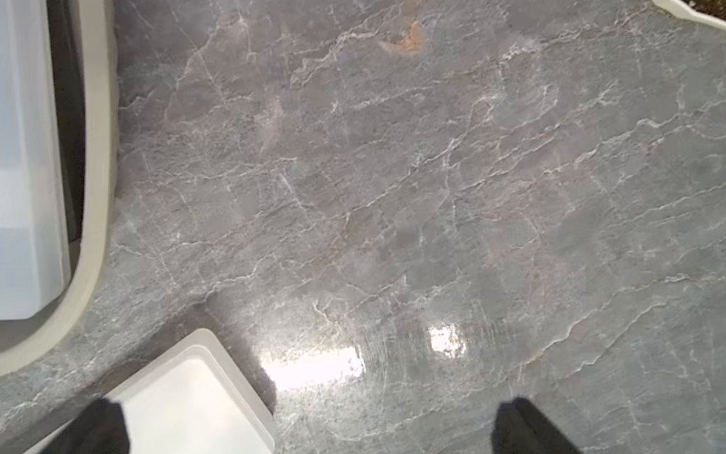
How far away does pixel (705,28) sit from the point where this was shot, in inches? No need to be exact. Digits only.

10

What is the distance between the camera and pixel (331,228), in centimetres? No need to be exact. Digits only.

25

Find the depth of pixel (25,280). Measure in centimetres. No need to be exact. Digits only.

17

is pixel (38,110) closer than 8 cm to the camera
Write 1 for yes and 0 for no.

0

